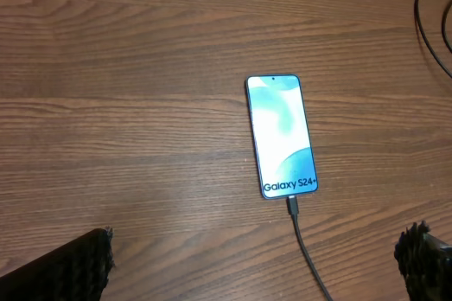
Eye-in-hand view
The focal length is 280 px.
Q: What is the forward (approach-axis) distance from the jaw tips to the phone @ (276, 103)? Roughly is fine.
A: That'd be 28cm.
Q: By how much, and which way, is the phone @ (276, 103) off to the side of the gripper? Roughly is fine.
A: About 4cm to the right.
